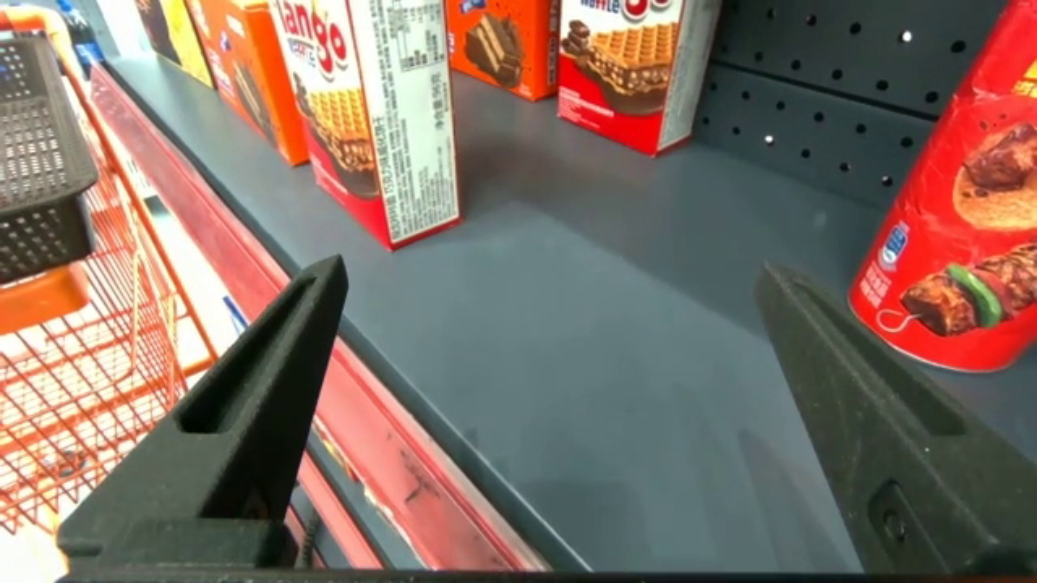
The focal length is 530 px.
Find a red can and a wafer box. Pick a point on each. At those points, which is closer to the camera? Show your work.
Red can: pixel (945, 284), depth ≈ 21.5 cm
Wafer box: pixel (635, 42), depth ≈ 35.1 cm
Compare the depths: 21.5 < 35.1
Answer: red can
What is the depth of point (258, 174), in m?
0.367
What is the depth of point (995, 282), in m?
0.204
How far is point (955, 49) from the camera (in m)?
0.287
